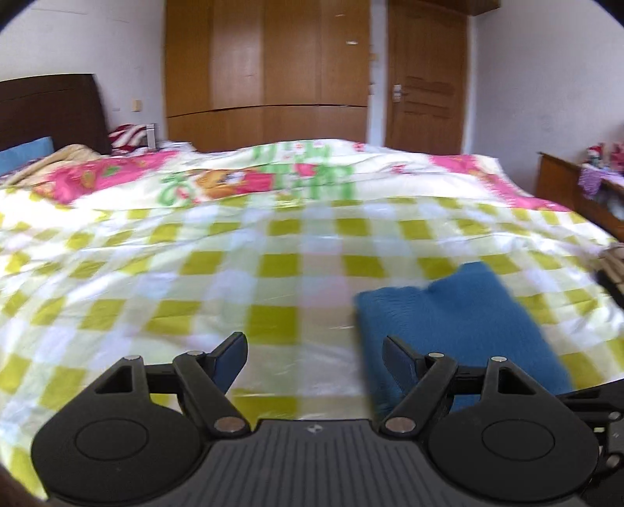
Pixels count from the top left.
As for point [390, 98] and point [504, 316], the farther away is point [390, 98].
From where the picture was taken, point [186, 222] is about 49.2 cm away.
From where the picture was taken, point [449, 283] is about 30.6 cm away.
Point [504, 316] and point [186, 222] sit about 50.7 cm from each other.
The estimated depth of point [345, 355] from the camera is 25.6 cm.
